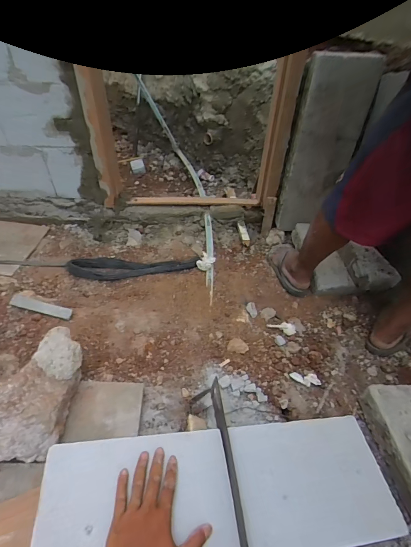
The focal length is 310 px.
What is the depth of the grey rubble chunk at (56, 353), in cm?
66.1
